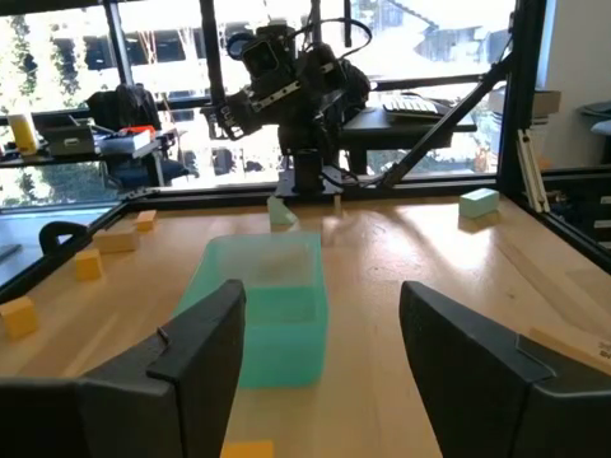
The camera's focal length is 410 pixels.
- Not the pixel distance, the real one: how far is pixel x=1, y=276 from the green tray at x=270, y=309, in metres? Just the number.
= 2.45
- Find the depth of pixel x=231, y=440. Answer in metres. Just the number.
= 0.29
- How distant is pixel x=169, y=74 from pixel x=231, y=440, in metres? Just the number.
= 3.08
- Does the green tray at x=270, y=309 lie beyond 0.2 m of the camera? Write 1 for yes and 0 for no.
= 1
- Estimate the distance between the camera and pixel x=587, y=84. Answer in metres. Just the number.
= 2.71
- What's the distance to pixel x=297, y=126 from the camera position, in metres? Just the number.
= 0.72
